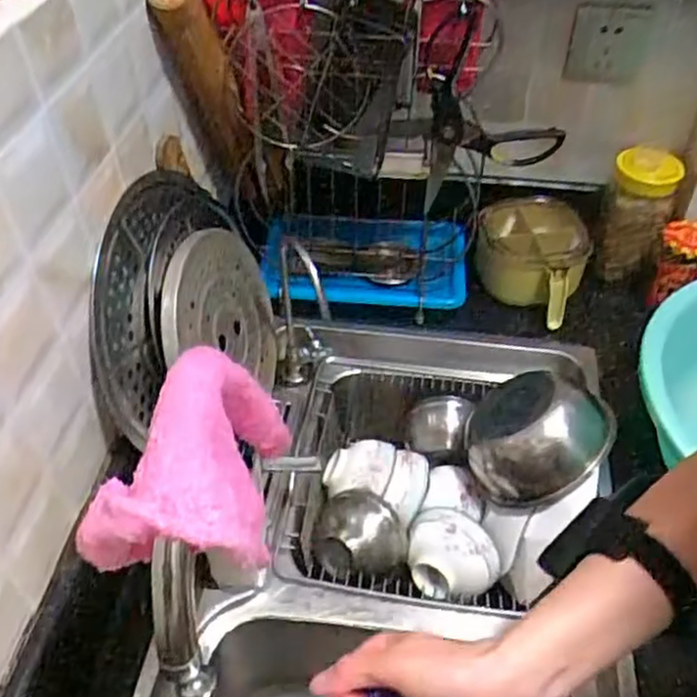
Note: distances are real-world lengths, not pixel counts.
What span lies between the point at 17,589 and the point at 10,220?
26.5 centimetres

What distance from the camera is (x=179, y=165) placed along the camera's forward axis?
0.686 meters

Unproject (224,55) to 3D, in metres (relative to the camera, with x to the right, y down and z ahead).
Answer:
(-0.119, -0.282, 0.672)

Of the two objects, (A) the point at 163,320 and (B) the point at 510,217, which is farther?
(B) the point at 510,217

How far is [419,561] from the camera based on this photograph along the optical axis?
0.749 metres

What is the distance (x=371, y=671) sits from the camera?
44.3 cm

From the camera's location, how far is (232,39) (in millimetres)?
675

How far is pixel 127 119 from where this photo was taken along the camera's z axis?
614 mm

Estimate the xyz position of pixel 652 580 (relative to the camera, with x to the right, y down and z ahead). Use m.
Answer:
(0.191, 0.145, 0.437)

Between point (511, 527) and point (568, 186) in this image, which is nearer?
point (511, 527)

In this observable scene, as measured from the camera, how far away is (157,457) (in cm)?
36.6

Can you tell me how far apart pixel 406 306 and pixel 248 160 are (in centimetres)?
26.1

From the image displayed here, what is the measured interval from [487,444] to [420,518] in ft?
0.379

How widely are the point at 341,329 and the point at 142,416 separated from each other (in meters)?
0.320

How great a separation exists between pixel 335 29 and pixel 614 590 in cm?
55.1

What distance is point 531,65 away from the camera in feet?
2.538

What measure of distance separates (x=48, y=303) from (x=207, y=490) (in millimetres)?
233

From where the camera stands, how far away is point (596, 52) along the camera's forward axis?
2.618ft

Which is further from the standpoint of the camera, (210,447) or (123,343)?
(123,343)

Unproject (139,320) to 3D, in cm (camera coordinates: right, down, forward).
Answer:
(-18.8, -2.6, 63.6)

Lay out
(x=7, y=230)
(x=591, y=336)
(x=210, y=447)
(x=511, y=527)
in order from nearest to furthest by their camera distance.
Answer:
(x=210, y=447) < (x=7, y=230) < (x=511, y=527) < (x=591, y=336)

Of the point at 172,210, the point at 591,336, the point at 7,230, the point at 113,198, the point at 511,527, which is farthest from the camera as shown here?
the point at 591,336

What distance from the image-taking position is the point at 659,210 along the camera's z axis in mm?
864
